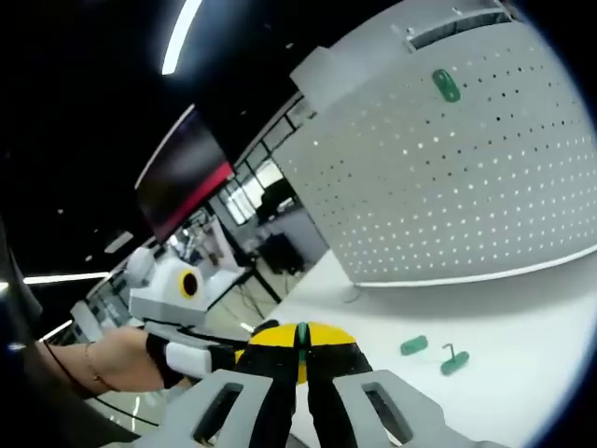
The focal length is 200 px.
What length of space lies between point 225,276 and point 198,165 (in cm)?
50.2

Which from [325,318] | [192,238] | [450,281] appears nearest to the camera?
[450,281]

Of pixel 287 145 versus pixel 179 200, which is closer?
pixel 287 145

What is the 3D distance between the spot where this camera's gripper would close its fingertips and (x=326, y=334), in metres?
0.036

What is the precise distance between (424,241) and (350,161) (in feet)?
0.610

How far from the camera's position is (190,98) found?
1.885 metres

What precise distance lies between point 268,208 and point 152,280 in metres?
2.898

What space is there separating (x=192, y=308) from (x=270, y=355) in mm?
131

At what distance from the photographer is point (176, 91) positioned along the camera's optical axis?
1582mm

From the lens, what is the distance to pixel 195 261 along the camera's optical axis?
4.164 meters

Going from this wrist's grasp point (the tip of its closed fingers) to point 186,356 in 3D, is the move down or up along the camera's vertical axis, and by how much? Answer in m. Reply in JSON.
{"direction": "down", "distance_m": 0.028}

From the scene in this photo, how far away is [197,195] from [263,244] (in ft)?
6.866

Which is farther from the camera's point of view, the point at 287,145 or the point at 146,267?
the point at 287,145

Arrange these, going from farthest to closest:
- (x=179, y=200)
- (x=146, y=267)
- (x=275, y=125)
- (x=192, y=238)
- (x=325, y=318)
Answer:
(x=192, y=238)
(x=275, y=125)
(x=179, y=200)
(x=325, y=318)
(x=146, y=267)

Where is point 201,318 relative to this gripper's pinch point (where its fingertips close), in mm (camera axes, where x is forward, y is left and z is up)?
(43, 115, -36)

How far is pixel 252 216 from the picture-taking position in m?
5.126

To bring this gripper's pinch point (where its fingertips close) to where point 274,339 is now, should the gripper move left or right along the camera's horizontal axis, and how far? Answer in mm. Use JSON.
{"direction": "left", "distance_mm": 24}

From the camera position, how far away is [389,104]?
0.681 ft

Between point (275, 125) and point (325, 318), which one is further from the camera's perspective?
point (275, 125)

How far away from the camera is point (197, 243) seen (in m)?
4.296

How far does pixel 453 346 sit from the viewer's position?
0.187 m

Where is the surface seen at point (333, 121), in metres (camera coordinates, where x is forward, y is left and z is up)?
(0.275, -0.049, 0.171)

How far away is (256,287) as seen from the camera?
3.068 meters

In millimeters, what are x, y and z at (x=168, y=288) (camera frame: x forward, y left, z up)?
(136, 115, -50)

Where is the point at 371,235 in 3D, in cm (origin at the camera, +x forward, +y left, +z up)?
(36.0, -13.2, -1.0)

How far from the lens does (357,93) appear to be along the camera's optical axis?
22.4 cm

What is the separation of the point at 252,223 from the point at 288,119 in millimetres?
2772
